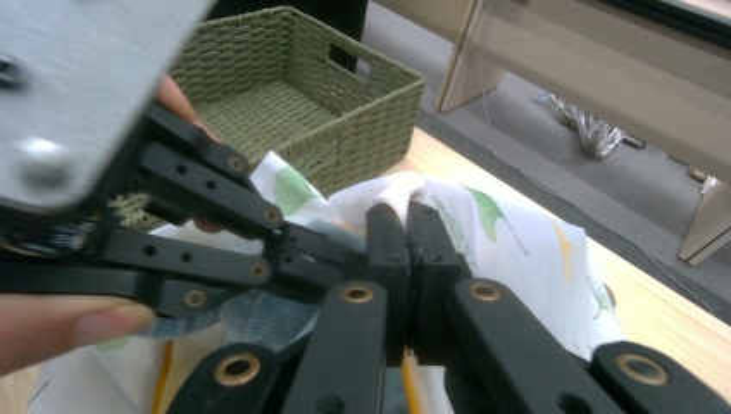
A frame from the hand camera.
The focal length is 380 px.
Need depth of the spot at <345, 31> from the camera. About 1.31 m.
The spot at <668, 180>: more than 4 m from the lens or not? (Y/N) N.
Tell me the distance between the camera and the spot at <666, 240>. About 1.52 m.
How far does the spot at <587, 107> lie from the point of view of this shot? About 1.46 m.
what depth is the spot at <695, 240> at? About 1.43 m.
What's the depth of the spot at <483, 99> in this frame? About 2.07 m.
